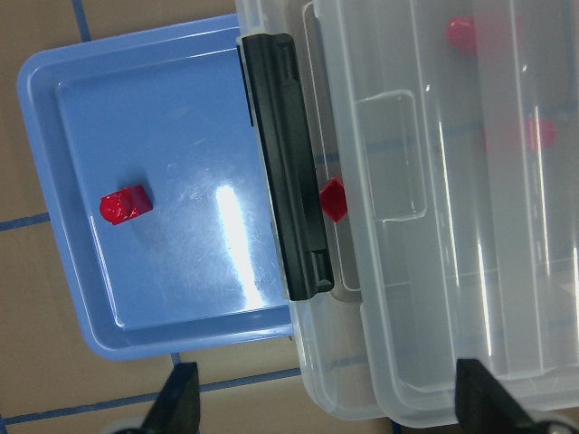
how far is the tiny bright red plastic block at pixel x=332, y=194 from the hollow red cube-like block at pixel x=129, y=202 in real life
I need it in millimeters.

Approximately 204 mm.

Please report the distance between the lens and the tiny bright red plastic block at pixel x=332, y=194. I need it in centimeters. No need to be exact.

Looks like 39 cm.

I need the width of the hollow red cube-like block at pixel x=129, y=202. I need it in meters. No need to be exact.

It measures about 0.03 m.

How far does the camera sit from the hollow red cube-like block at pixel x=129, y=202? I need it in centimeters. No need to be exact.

The hollow red cube-like block at pixel x=129, y=202 sits about 42 cm away.

